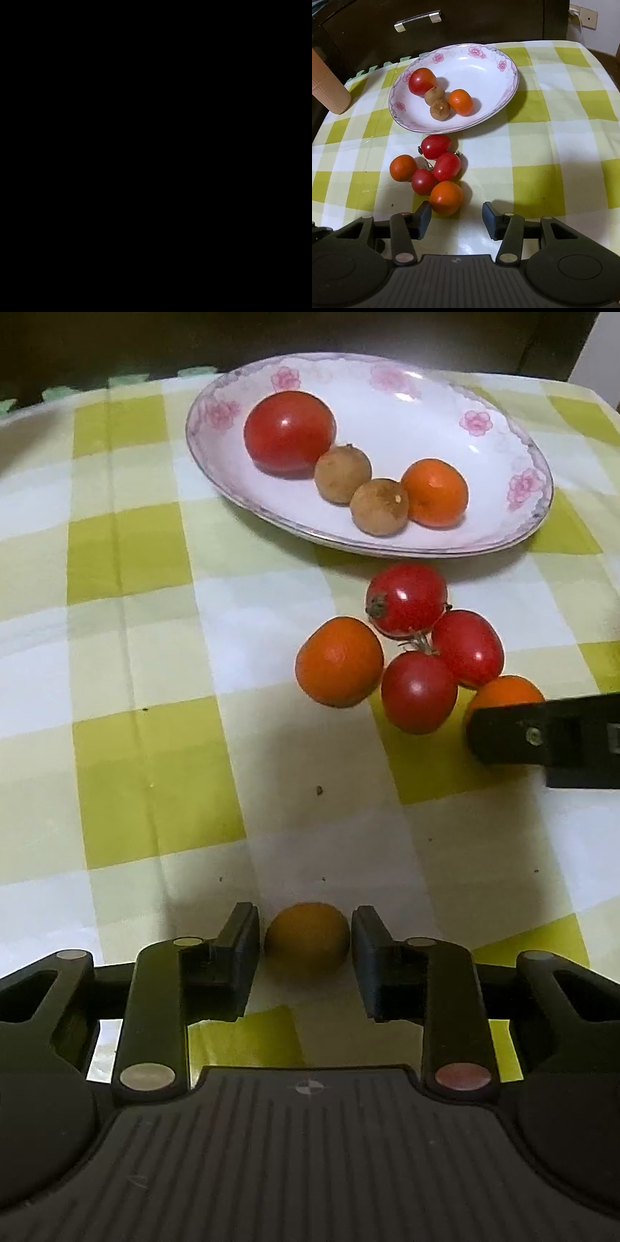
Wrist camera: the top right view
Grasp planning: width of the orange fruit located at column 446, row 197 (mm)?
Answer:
31 millimetres
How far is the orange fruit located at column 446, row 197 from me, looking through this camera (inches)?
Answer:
6.4 inches
